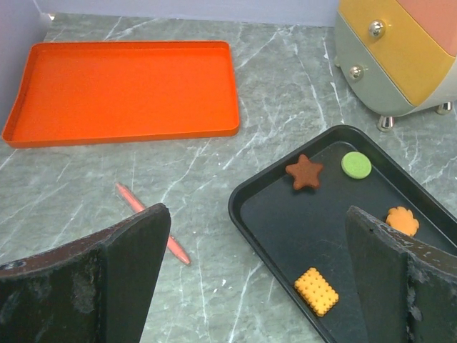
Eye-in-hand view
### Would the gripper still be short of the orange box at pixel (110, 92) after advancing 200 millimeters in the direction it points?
yes

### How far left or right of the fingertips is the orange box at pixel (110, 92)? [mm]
About 246 millimeters to the left.

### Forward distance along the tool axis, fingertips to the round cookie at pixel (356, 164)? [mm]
The round cookie at pixel (356, 164) is 217 millimeters ahead.

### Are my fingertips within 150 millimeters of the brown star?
no

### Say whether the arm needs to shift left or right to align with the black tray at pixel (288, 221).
Right, that's it.

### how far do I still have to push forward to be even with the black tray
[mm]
127 millimeters ahead.

